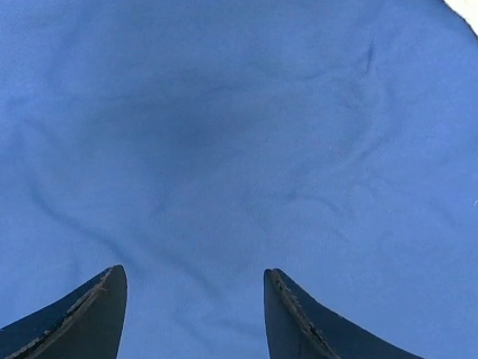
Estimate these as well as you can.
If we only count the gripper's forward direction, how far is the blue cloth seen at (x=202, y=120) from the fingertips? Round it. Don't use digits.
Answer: Nine centimetres.
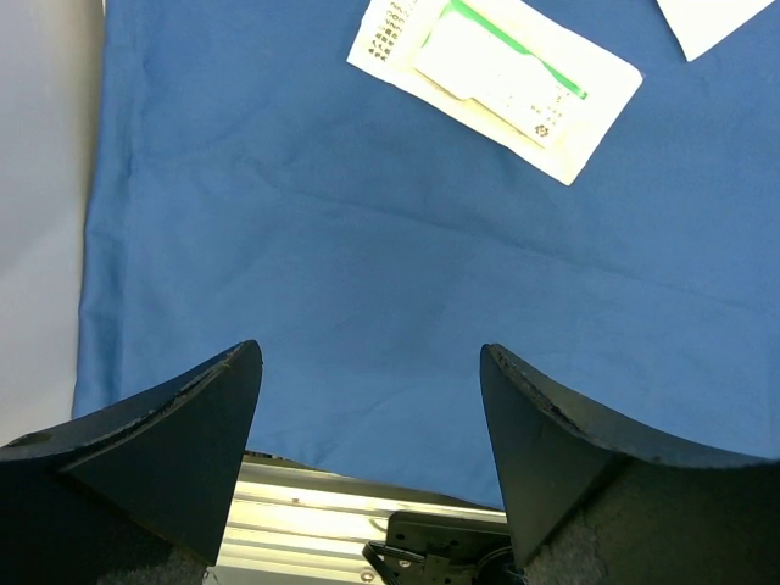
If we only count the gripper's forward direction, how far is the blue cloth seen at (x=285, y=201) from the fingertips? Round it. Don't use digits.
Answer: Thirteen centimetres.
